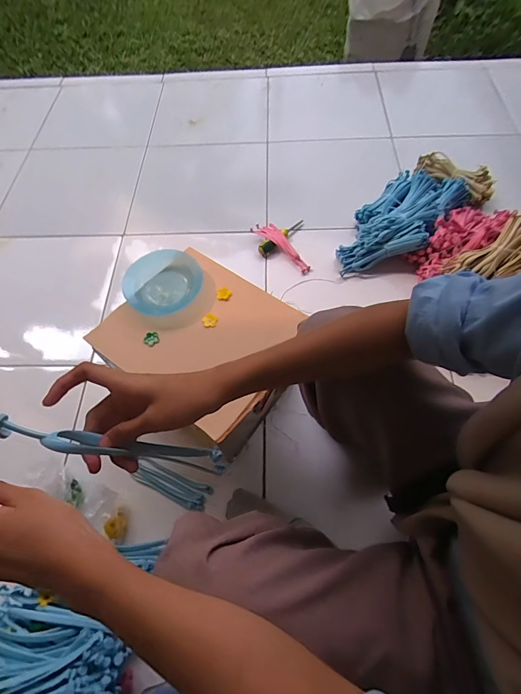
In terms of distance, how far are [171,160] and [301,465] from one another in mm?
1088

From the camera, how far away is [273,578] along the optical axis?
1.026ft

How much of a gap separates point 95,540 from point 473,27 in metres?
2.345

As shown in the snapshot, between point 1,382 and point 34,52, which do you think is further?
point 34,52

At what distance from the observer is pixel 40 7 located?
1949 mm

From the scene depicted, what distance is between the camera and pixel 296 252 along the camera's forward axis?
91.4 cm

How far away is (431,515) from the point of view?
1.304ft

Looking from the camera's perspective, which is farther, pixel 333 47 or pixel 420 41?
pixel 333 47

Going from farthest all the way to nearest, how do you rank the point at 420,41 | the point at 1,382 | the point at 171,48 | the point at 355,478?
the point at 171,48 → the point at 420,41 → the point at 1,382 → the point at 355,478

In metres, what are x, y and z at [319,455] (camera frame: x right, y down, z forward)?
(0.114, 0.210, 0.712)

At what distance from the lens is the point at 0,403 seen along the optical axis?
2.634ft

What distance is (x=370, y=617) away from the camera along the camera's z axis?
34.2 centimetres

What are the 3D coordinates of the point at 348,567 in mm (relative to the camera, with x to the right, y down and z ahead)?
(89, 223, 373)

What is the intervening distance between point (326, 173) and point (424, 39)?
31.66 inches

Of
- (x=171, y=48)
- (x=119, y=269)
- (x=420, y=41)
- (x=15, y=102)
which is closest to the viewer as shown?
(x=119, y=269)

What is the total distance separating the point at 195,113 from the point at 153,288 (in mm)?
1035

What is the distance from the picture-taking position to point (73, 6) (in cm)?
197.7

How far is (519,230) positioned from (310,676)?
781mm

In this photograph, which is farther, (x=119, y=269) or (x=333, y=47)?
(x=333, y=47)

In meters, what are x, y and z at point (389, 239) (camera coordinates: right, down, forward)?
(0.296, -0.247, 0.847)

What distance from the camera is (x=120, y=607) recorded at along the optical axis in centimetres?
24.9

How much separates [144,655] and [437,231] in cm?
88.3

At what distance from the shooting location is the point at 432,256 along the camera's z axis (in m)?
0.825
